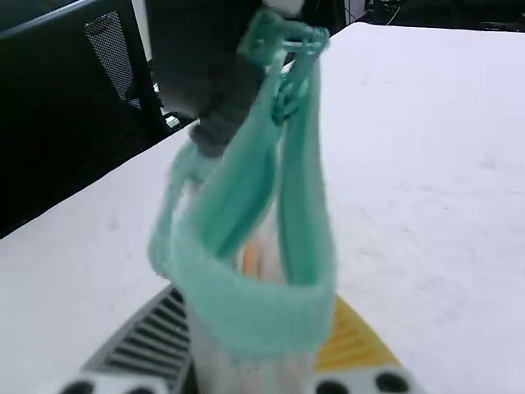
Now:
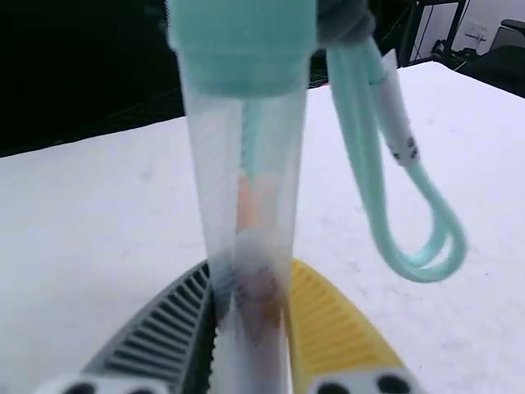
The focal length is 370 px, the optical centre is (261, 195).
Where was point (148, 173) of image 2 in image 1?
[117, 219]
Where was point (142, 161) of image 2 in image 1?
[108, 210]
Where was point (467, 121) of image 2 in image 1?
[399, 70]
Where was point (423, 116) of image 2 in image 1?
[358, 79]
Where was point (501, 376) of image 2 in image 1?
[480, 299]
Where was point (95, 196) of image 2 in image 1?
[72, 258]
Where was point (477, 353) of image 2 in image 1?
[453, 285]
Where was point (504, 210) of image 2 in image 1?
[450, 143]
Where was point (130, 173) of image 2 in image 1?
[99, 225]
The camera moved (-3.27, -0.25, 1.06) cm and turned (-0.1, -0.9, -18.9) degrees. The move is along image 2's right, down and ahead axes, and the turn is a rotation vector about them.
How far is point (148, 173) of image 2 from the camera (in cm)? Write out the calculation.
Match in image 1: (117, 219)
Lens distortion: small
Without the rotation = (117, 219) rotated by (0.1, 0.9, 18.9) degrees = (124, 172)
Shift in x = 124 − 148 = -24 px
Pixels from centre = 124 − 261 = -137 px
Depth = (focal length × move right − pixels from centre × move ahead) ÷ shift = (370 × (-3.27) − (-137) × 1.06) ÷ (-24) = (-1209.9 − (-145.22)) ÷ (-24) = -1064.68 ÷ (-24) = 44.4 cm
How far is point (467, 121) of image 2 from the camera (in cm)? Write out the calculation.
Match in image 1: (399, 70)
Lens distortion: small
Without the rotation = (399, 70) rotated by (0.1, 0.9, 18.9) degrees = (439, 121)
Shift in x = 439 − 467 = -28 px
Pixels from centre = 439 − 261 = 178 px
Depth = (focal length × move right − pixels from centre × move ahead) ÷ shift = (370 × (-3.27) − 178 × 1.06) ÷ (-28) = (-1209.9 − 188.68) ÷ (-28) = -1398.58 ÷ (-28) = 49.9 cm
